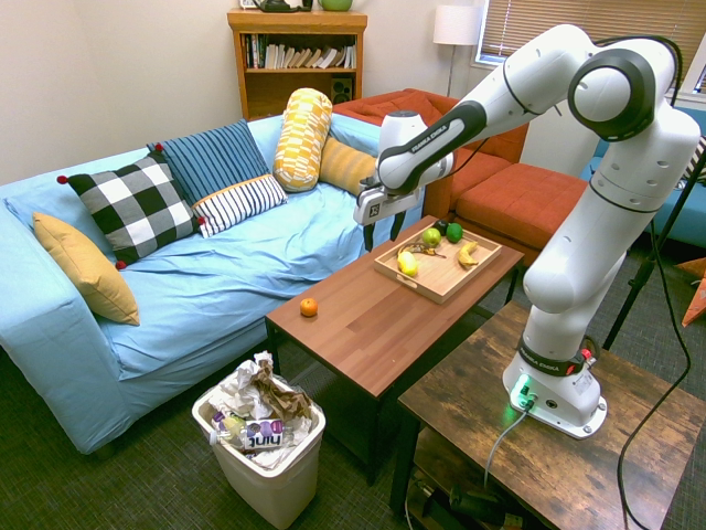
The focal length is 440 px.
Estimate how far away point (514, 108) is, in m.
0.74
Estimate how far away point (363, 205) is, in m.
1.02
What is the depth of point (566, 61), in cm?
66.2
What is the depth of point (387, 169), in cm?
87.8
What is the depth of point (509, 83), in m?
0.72
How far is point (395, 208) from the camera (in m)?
1.09
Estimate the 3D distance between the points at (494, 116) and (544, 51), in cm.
11.8
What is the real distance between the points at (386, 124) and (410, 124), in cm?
5.4
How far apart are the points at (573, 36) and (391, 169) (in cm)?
36.6
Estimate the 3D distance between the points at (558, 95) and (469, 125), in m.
0.14
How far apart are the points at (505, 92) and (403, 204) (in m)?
0.42
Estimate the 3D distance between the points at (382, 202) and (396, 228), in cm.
12.8
